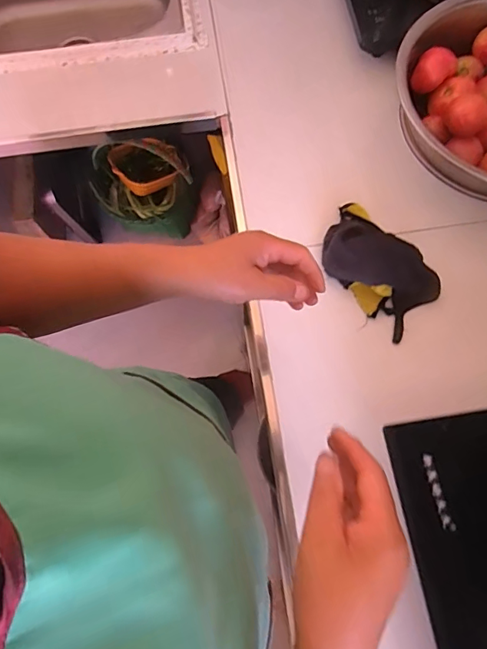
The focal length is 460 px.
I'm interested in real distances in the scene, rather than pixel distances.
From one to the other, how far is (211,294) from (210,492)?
0.152 metres

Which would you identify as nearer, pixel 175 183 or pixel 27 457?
pixel 27 457

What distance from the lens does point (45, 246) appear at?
35.6 centimetres

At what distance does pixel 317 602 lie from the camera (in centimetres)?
28.5

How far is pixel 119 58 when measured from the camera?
773mm

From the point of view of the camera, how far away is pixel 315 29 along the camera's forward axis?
39.31 inches

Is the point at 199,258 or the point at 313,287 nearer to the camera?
the point at 199,258

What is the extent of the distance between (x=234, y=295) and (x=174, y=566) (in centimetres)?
22.5

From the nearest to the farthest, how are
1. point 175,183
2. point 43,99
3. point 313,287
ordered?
1. point 313,287
2. point 43,99
3. point 175,183

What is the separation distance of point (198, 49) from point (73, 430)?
2.620ft

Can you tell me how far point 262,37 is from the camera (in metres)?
0.984

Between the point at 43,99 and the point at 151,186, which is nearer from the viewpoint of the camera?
the point at 43,99

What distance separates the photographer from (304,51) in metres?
1.026

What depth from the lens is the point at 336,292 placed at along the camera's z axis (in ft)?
2.115

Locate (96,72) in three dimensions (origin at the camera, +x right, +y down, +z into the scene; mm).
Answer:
(-276, -473, 799)

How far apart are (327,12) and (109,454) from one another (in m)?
1.110

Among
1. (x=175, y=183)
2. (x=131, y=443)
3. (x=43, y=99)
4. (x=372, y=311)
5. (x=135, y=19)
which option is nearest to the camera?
(x=131, y=443)

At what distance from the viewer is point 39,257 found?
13.88 inches

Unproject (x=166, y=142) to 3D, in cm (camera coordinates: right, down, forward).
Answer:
(-22.9, -54.0, 128.8)

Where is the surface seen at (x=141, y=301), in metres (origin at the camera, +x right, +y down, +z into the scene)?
(-0.090, -0.022, 0.400)

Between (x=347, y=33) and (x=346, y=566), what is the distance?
3.668ft

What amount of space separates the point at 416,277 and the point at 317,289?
0.246 m

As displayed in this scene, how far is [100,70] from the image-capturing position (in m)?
0.796
